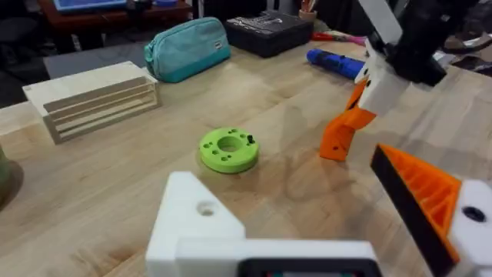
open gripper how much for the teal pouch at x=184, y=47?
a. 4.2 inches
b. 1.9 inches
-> a
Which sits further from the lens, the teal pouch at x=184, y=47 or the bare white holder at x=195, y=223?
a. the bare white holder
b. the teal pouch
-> b
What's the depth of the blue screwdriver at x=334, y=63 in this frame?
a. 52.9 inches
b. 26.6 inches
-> b
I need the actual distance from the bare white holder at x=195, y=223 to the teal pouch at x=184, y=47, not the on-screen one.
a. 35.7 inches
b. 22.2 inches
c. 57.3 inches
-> b
